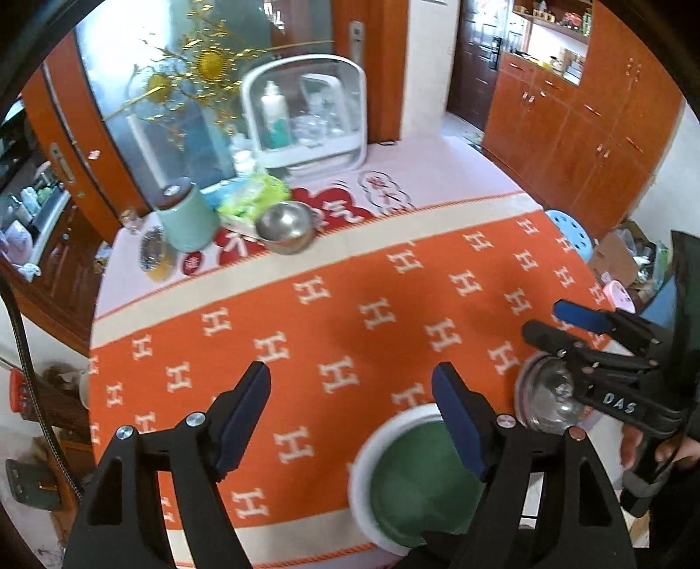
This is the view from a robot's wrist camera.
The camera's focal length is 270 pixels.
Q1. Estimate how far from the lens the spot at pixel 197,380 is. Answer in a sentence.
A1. The z-distance from the camera to the spot at pixel 197,380 is 36.9 centimetres.

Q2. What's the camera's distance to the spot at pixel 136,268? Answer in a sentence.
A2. The spot at pixel 136,268 sits 49.2 centimetres from the camera.

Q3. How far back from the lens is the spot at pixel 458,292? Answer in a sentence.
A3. From the viewpoint of this photo, the spot at pixel 458,292 is 44.2 centimetres away.

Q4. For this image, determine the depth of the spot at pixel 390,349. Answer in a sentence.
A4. The spot at pixel 390,349 is at a depth of 39.4 centimetres.

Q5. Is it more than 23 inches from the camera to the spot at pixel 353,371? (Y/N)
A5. N

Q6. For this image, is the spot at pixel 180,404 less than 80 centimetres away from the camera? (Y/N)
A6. Y

